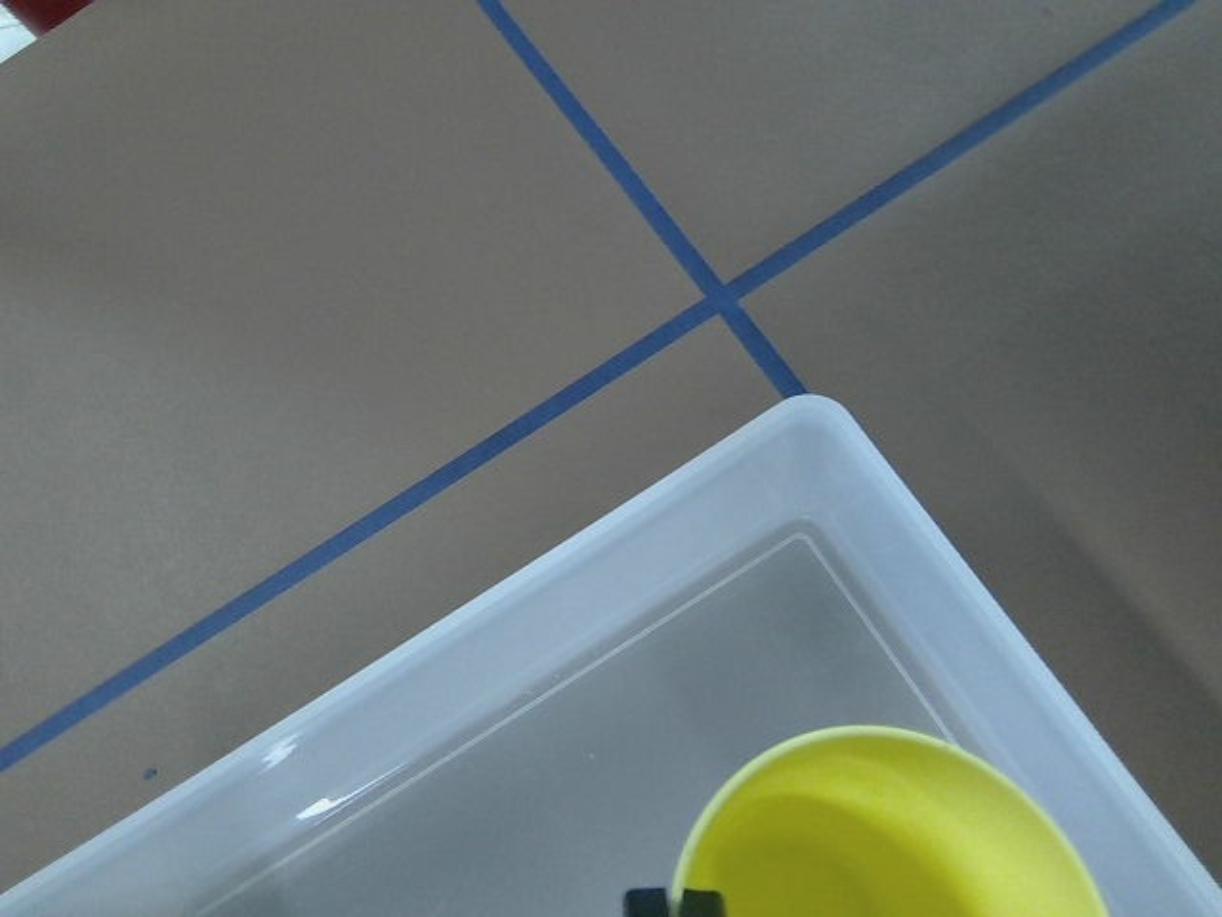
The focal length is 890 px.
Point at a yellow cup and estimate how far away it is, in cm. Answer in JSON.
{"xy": [854, 820], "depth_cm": 22.7}
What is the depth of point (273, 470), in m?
0.408
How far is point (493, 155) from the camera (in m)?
0.443
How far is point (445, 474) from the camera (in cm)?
39.2
